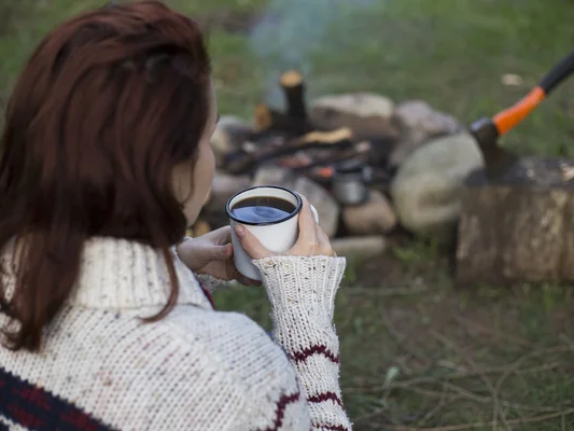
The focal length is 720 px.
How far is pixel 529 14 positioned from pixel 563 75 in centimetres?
344

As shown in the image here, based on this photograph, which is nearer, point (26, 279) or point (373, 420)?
point (26, 279)

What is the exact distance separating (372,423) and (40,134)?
6.76 feet

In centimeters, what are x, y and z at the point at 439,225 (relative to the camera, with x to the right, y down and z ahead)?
(80, 5, 376)

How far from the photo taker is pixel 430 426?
2803 mm

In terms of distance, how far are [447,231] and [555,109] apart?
1824 millimetres

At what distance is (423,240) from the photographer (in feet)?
12.7

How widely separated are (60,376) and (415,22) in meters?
6.04

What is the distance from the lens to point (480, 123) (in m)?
3.35

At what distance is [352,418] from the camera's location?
2.87 meters

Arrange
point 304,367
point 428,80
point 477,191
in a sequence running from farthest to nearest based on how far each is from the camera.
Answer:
point 428,80, point 477,191, point 304,367

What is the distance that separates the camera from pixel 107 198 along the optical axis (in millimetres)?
1199

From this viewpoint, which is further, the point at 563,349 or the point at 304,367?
the point at 563,349

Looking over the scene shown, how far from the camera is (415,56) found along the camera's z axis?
6.05 metres

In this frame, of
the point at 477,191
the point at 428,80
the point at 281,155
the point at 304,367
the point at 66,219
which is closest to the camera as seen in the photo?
the point at 66,219

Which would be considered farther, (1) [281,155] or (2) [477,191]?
(1) [281,155]

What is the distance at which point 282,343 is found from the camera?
1.65m

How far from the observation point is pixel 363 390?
3.00 meters

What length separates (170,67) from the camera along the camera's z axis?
3.88 ft

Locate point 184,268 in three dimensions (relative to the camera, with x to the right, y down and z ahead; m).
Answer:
(-0.19, 0.10, 1.34)

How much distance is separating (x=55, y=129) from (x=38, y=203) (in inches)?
5.4

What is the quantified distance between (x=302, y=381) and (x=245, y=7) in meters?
6.01

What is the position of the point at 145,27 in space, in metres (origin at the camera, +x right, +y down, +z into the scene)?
(-0.24, -0.32, 1.20)
